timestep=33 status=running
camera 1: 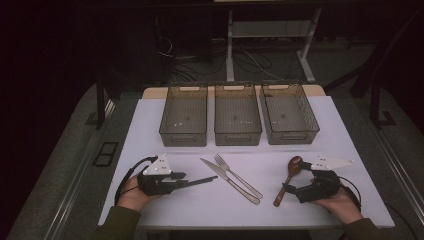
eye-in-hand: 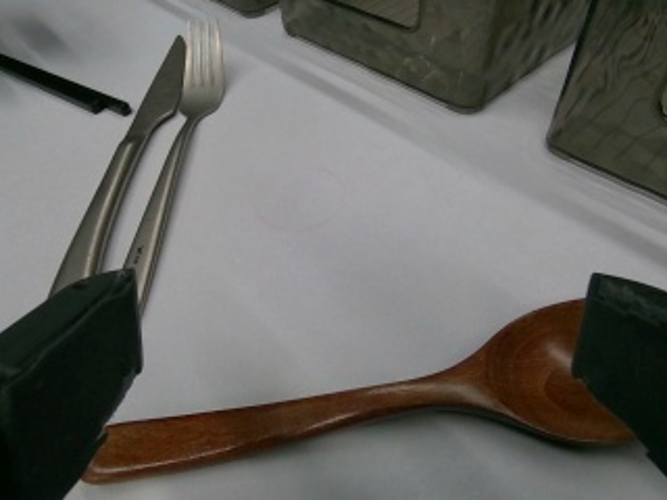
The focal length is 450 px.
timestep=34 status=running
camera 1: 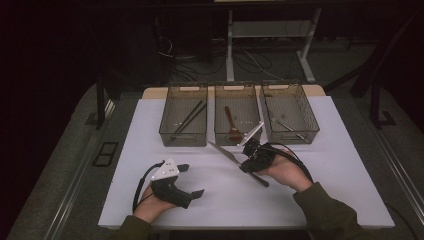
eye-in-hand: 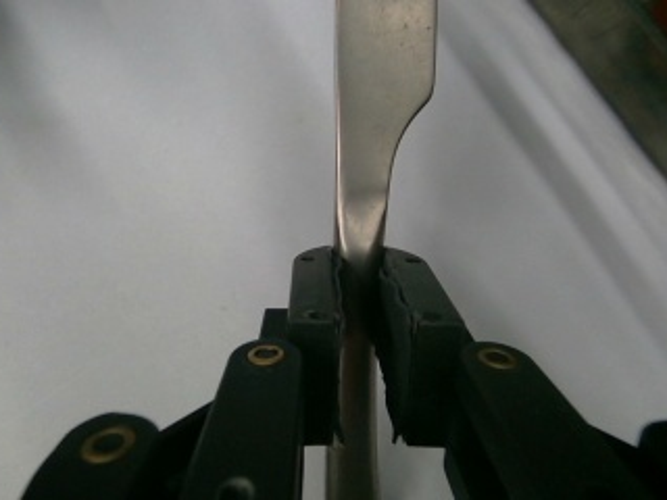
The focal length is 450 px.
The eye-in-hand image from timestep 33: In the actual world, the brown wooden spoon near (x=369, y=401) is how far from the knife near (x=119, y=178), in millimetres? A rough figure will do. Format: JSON {"estimate_mm": 158}
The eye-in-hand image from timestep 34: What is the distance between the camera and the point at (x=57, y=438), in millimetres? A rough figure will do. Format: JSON {"estimate_mm": 139}
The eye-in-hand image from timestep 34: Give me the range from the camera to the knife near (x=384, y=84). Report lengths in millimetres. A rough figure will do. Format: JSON {"estimate_mm": 84}
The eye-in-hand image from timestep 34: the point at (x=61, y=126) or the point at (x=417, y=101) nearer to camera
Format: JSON {"estimate": "point at (x=417, y=101)"}
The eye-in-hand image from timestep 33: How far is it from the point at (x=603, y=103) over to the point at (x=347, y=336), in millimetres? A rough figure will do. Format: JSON {"estimate_mm": 131}
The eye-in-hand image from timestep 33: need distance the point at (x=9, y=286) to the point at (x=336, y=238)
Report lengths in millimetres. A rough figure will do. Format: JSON {"estimate_mm": 135}
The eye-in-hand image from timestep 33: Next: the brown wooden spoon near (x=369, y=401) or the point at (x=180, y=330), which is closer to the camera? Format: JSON {"estimate": "brown wooden spoon near (x=369, y=401)"}
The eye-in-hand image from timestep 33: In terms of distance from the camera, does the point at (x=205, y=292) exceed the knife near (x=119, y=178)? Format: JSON {"estimate": false}
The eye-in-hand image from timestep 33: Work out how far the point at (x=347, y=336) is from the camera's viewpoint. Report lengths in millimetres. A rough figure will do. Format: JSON {"estimate_mm": 152}
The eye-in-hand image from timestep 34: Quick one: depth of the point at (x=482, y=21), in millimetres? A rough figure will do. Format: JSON {"estimate_mm": 155}
